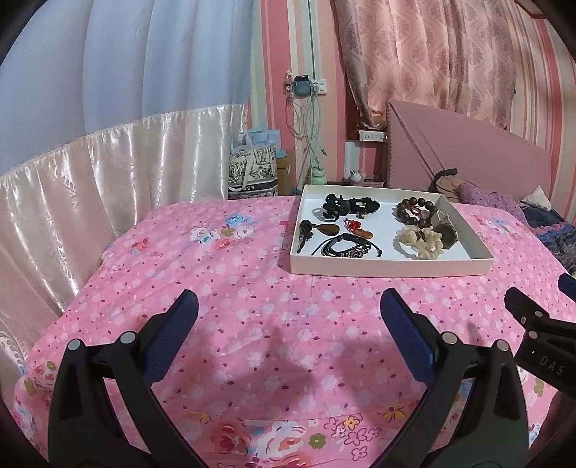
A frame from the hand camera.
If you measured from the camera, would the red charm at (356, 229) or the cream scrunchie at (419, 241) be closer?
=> That's the cream scrunchie.
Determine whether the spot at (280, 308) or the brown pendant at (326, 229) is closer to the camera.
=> The spot at (280, 308) is in front.
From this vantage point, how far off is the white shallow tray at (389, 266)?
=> Roughly 28.5 cm.
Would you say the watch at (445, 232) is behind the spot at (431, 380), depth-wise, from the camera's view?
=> yep
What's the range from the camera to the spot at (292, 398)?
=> Estimated at 16.6 cm.
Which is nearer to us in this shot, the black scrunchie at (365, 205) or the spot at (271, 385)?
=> That's the spot at (271, 385).
